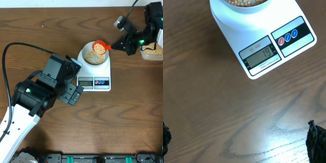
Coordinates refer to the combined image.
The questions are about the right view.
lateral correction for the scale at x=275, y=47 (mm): right by 69
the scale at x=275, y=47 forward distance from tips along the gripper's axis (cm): 21.3
